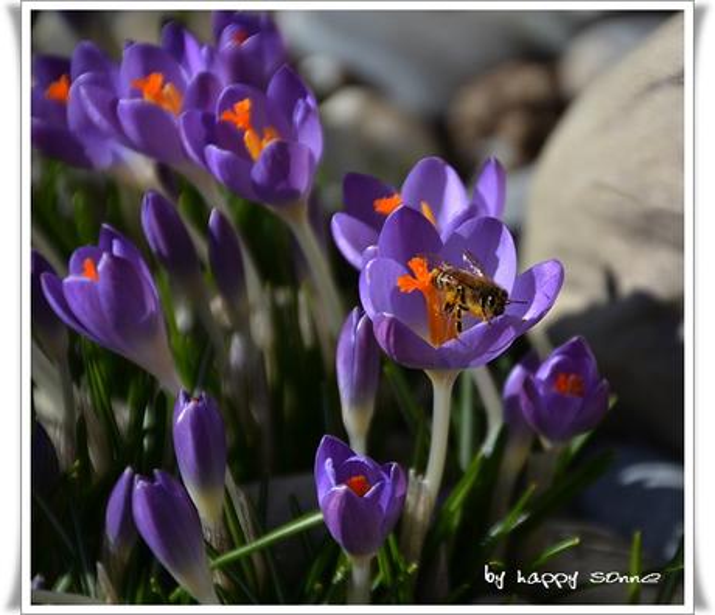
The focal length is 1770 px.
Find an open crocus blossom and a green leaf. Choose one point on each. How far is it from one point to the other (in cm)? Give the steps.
Open crocus blossom: pixel (440, 309), depth ≈ 37.4 cm
Green leaf: pixel (269, 539), depth ≈ 39.7 cm
Difference in the image plane ≈ 6.3 cm
Depth difference = 39.7 - 37.4 = 2.3 cm
Distance = √(difference in the image plane² + depth difference²) = √(6.3² + 2.3²) = 6.7 cm
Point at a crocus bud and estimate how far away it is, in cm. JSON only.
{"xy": [114, 303], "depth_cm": 38.5}
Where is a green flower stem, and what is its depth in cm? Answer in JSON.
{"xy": [316, 266], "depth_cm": 43.2}
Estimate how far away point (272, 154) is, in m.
0.400
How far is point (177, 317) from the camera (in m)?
0.463
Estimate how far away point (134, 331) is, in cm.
39.2
